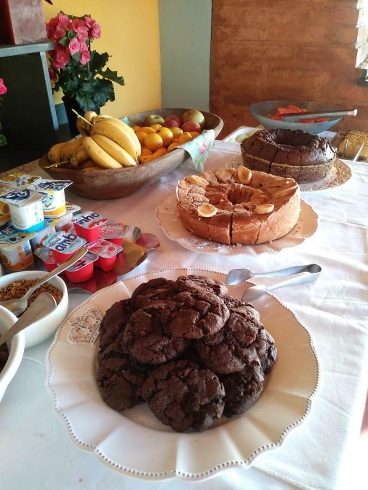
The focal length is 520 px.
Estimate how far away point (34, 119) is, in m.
1.322
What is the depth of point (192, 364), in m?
0.686
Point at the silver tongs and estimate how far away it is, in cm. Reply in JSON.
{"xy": [262, 288], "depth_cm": 83.4}
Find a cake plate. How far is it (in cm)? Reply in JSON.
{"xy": [142, 428], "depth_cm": 66.4}
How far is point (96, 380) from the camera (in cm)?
71.1
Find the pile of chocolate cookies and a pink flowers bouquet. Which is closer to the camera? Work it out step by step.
Pile of chocolate cookies: pixel (184, 352), depth: about 69.8 cm
Pink flowers bouquet: pixel (79, 62), depth: about 144.3 cm
Compare the depths: 69.8 < 144.3
Answer: pile of chocolate cookies
